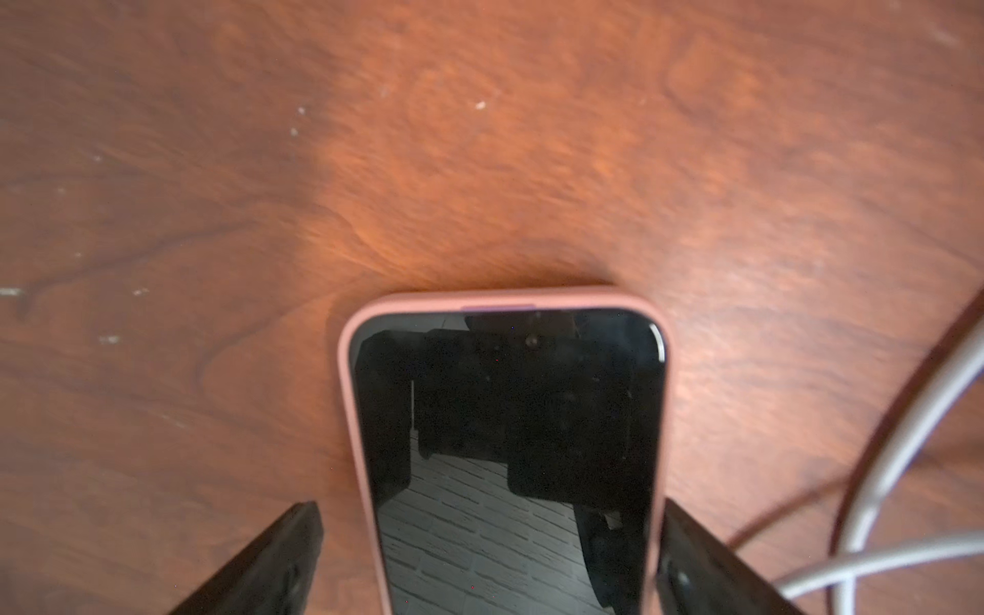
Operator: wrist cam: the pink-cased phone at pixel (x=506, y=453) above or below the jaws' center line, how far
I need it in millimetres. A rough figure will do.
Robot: up 17
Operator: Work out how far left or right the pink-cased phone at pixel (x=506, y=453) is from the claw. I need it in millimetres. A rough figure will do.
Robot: right 5
